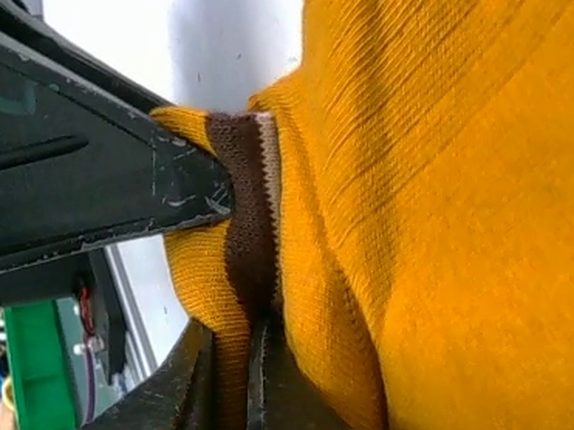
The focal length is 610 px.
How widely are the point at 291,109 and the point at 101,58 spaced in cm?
22.5

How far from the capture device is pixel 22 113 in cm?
12.6

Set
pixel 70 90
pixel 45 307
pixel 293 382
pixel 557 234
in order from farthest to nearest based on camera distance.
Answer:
pixel 45 307 > pixel 70 90 > pixel 293 382 > pixel 557 234

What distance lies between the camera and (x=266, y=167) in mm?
127

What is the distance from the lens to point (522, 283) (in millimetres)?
76

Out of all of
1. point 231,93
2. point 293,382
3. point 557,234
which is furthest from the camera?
point 231,93

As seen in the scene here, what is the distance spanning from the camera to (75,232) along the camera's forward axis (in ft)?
0.43

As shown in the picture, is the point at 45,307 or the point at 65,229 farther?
the point at 45,307

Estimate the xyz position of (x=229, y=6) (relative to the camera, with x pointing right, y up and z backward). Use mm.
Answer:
(-15, 52, -156)

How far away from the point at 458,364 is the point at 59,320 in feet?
2.36

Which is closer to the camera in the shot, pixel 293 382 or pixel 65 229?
pixel 293 382

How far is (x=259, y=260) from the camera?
0.13 meters

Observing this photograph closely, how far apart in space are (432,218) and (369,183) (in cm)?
1.3

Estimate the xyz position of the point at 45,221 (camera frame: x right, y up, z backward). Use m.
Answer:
(-0.053, -0.002, -0.130)

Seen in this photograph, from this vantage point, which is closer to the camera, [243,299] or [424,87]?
[424,87]

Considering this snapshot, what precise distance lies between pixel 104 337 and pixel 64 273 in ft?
0.21

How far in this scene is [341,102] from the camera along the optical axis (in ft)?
0.32

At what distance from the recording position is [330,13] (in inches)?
3.74

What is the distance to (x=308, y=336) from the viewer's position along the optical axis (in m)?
0.11

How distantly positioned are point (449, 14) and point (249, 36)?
0.07 m

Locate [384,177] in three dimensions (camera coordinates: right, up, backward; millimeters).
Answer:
(15, 6, -95)

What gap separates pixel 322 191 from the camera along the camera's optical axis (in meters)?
0.11
